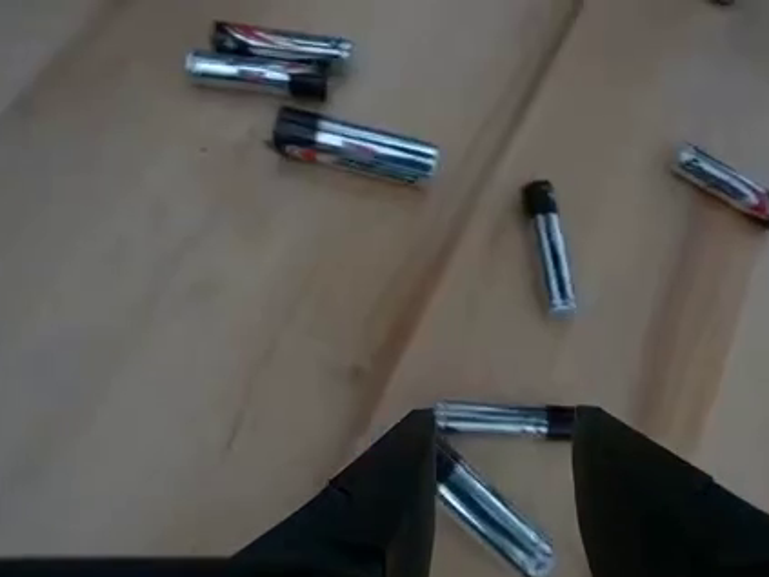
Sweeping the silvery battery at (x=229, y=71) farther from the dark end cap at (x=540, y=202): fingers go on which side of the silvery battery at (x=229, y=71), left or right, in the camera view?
right
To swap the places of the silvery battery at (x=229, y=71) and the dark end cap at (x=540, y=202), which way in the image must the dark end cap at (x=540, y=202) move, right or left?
left
